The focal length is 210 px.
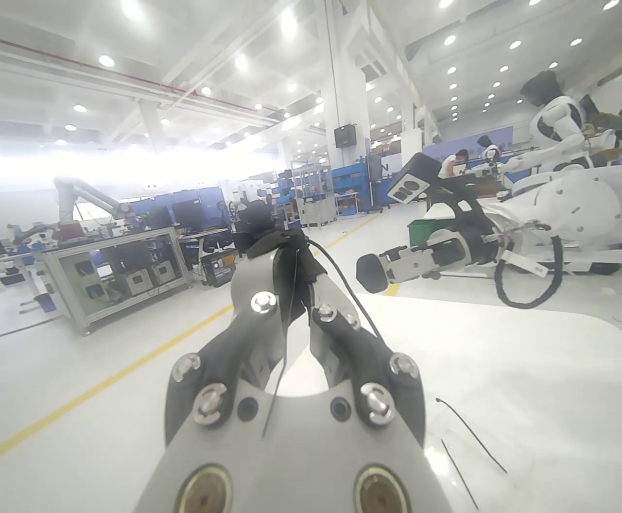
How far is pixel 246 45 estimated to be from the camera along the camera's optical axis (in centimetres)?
775.7

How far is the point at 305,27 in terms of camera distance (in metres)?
7.321

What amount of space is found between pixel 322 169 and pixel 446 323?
22.781 feet

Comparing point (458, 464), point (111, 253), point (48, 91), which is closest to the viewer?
point (458, 464)

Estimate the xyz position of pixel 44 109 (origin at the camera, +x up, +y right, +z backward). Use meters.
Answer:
(5.183, -9.074, -7.721)

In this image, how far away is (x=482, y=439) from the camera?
0.313 metres

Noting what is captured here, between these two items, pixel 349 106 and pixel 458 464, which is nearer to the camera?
pixel 458 464

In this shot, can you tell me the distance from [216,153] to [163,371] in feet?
31.047

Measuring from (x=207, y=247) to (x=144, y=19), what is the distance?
844.0 centimetres

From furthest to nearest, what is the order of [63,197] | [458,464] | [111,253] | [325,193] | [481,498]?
[325,193]
[111,253]
[63,197]
[458,464]
[481,498]

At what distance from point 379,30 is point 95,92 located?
34.823 ft

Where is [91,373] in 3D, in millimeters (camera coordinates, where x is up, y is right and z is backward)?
(-930, -1627, -1700)

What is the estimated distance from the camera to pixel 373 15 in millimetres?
7075

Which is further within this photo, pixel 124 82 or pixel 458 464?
pixel 124 82

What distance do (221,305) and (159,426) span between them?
4.349 feet

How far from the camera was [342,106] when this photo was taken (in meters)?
6.972

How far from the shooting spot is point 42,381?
170.7cm

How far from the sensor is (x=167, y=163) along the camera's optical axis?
27.918 feet

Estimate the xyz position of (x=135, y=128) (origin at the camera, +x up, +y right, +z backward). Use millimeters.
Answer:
(5434, -6989, -9279)

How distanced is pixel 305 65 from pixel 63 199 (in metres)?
9.799

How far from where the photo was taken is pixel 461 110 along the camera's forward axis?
9085 millimetres

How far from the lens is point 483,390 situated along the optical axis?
379mm

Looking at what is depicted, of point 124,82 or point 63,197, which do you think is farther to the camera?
point 124,82
